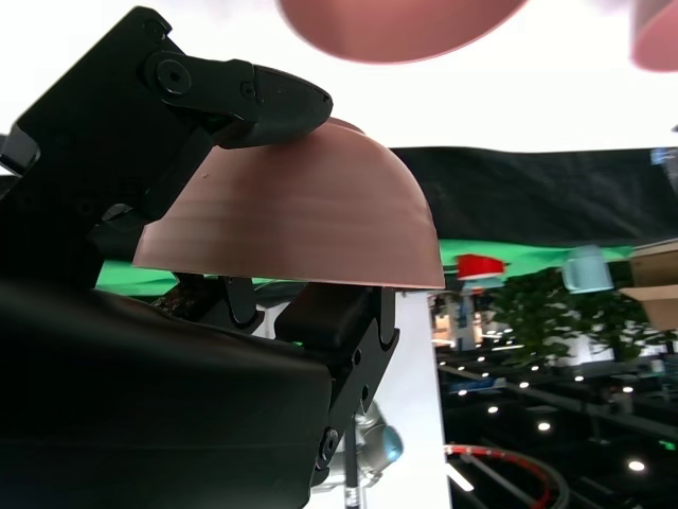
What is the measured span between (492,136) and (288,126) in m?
0.455

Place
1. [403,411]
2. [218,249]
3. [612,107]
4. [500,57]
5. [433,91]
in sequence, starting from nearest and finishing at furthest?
[218,249] < [500,57] < [433,91] < [612,107] < [403,411]

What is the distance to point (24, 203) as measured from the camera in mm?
62

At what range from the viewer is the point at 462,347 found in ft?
19.380

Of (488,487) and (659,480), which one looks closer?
(659,480)

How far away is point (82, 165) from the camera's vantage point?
0.066m

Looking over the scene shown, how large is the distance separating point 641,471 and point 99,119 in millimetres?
5419

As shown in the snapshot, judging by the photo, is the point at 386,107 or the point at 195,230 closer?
the point at 195,230

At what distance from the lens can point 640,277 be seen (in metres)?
1.734

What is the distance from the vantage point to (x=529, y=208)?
79.8 cm

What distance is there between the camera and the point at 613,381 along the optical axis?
485.2 centimetres

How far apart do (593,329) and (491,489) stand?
234.2cm

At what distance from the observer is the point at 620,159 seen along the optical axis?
81.3 cm

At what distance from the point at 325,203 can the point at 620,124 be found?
54.3 cm

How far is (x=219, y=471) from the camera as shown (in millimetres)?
65

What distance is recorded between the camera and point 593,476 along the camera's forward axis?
4292 millimetres

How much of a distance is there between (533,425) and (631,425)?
3.451 feet

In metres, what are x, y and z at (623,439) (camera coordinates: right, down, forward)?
(2.978, 1.924, 4.367)

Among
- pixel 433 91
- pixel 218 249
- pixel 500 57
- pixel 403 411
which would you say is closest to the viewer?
pixel 218 249

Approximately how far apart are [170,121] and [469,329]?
6.218 meters

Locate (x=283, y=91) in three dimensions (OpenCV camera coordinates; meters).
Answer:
(-0.015, -0.041, 0.103)

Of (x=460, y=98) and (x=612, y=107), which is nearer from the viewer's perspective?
(x=460, y=98)

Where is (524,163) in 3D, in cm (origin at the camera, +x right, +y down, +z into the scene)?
(35.1, -18.0, 79.9)
